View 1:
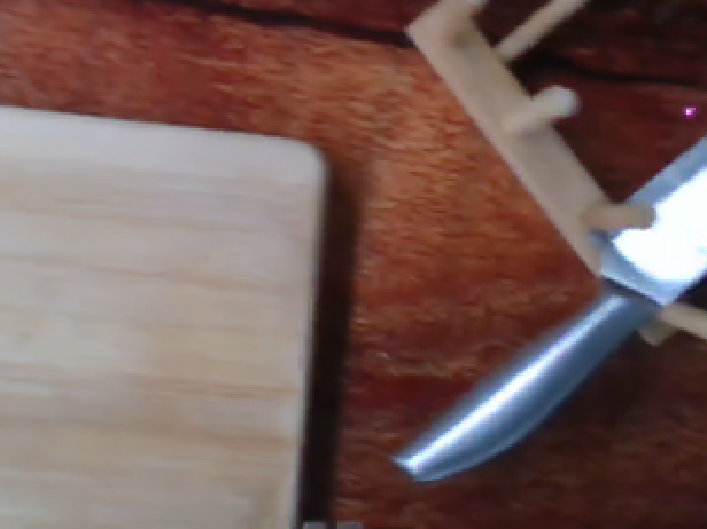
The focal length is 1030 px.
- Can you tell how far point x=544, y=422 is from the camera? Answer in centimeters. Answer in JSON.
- {"value_cm": 42.2}
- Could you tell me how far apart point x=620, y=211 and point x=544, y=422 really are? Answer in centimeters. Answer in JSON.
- {"value_cm": 9.8}
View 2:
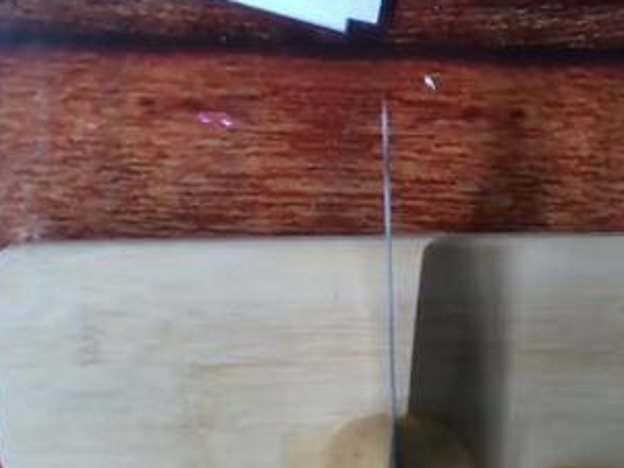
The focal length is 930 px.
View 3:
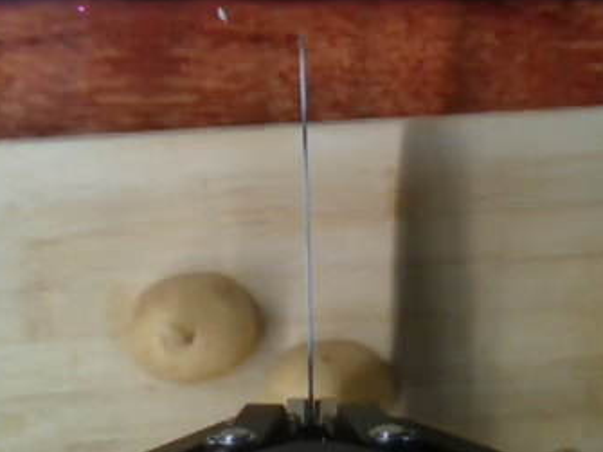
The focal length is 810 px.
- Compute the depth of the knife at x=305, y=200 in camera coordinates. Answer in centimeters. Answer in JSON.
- {"value_cm": 31.4}
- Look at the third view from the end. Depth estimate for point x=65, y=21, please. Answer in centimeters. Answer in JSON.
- {"value_cm": 41.5}
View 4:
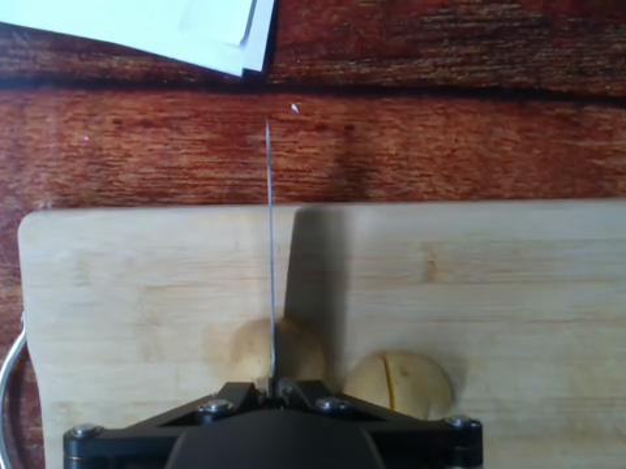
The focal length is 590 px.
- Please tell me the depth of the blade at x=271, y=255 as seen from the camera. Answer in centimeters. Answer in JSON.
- {"value_cm": 29.0}
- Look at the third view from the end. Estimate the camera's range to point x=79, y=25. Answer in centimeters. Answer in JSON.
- {"value_cm": 31.1}
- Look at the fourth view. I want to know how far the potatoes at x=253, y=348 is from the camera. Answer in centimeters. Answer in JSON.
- {"value_cm": 27.0}
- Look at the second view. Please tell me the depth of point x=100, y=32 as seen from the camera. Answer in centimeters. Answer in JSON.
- {"value_cm": 31.0}
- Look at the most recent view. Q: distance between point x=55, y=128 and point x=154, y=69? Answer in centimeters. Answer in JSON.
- {"value_cm": 6.0}
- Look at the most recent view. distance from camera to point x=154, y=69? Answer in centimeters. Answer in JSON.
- {"value_cm": 29.4}
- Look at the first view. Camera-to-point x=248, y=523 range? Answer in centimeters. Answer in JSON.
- {"value_cm": 40.7}
